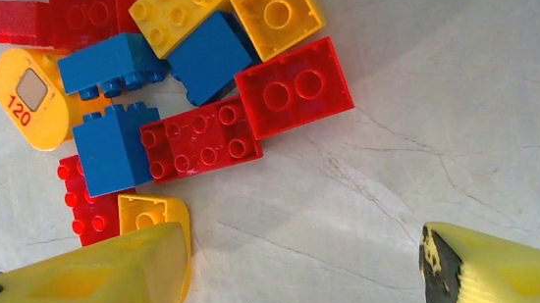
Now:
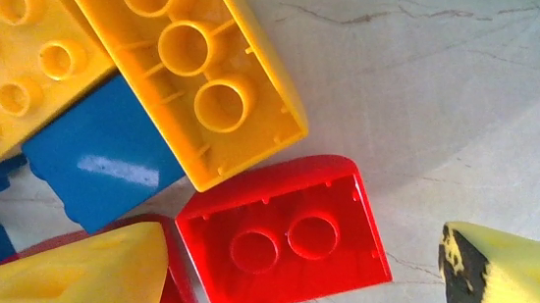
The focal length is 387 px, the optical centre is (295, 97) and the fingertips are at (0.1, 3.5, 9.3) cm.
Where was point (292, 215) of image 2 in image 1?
[297, 71]
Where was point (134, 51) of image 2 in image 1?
out of view
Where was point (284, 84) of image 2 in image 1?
[311, 0]
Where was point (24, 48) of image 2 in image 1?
out of view
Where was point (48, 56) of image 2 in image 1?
out of view
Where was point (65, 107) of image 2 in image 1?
[200, 22]
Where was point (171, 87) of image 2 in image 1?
[253, 8]
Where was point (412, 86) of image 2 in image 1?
[397, 11]
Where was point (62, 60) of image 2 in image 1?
out of view
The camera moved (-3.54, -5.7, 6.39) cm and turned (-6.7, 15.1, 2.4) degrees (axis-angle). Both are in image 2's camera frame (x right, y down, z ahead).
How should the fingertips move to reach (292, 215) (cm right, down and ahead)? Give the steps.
Same point in image 1: (297, 71)
Lens distortion: small
Without the rotation = (297, 71) rotated by (6.7, -15.1, -2.4) degrees = (190, 25)
Shift in y = 25 - 215 = -190 px
Pixels from centre = 25 - 97 = -72 px
Depth = (focal length · move down - pixels from centre · move ahead) / shift = (387 · (-5.7) - (-72) · 6.39) / (-190) = (-2205.9 - (-460.08)) / (-190) = -1745.82 / (-190) = 9.2 cm
Right of the camera = (x - centre x) · depth / focal length = (292 - 295) · 9.2 / 387 = -0.1 cm
Down from the camera = (y - centre y) · depth / focal length = (215 - 97) · 9.2 / 387 = 2.8 cm
From the fingertips = (right, down, depth) - fingertips = (-0.1, 2.8, 9.2) - (0.1, 3.5, 9.3) = (-0.2, -0.7, -0.1) cm
Between the fingers? yes
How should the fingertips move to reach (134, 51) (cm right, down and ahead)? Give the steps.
Same point in image 1: out of view, so can't triangulate
Depth by eye ≈ 9.3 cm
Right of the camera = (x - centre x) · depth / focal length = (134 - 295) · 9.3 / 387 = -3.9 cm
Down from the camera = (y - centre y) · depth / focal length = (51 - 97) · 9.3 / 387 = -1.1 cm
From the fingertips = (right, down, depth) - fingertips = (-3.9, -1.1, 9.3) - (0.1, 3.5, 9.3) = (-4.0, -4.6, 0.0) cm
Between the fingers? no
